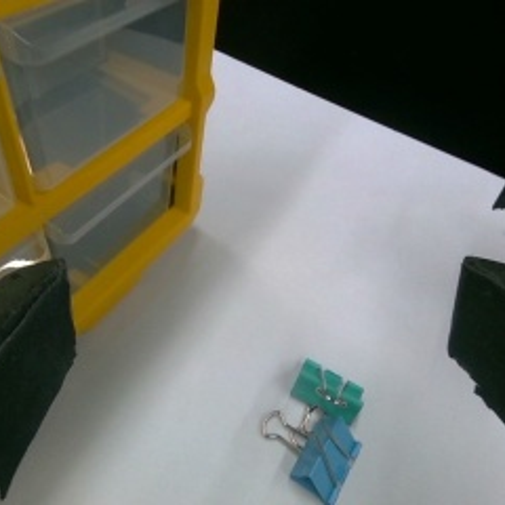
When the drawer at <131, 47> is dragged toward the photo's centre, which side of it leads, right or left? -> Right
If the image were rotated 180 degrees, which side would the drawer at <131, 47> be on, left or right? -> Right
